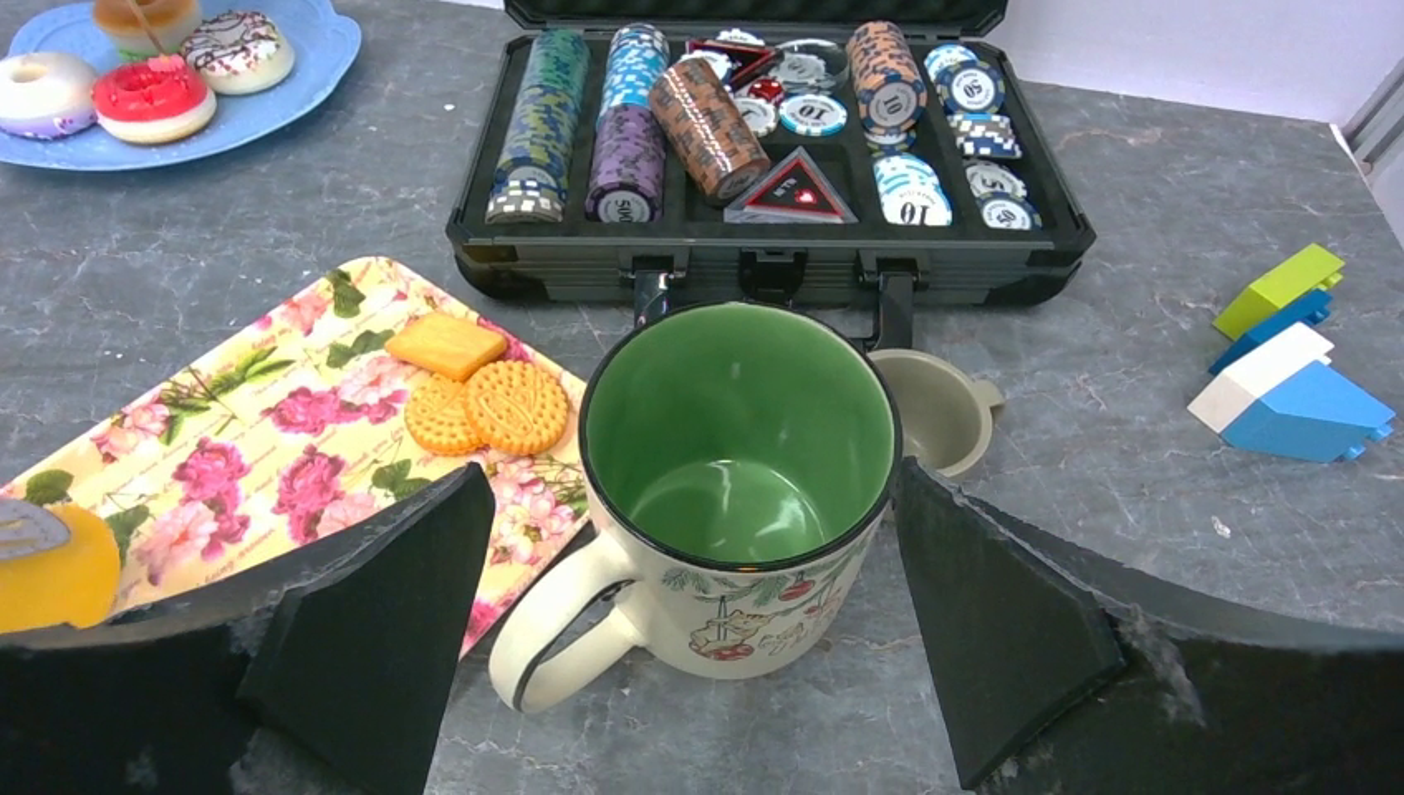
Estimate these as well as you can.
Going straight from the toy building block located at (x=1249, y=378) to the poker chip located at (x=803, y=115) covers 27 cm.
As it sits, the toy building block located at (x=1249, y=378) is 4 cm tall.
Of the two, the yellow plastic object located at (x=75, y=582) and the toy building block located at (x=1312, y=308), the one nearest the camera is the yellow plastic object.
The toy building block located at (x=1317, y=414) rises 3 cm from the work surface.
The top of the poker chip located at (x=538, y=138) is 7 cm above the work surface.
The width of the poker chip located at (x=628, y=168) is 4 cm.
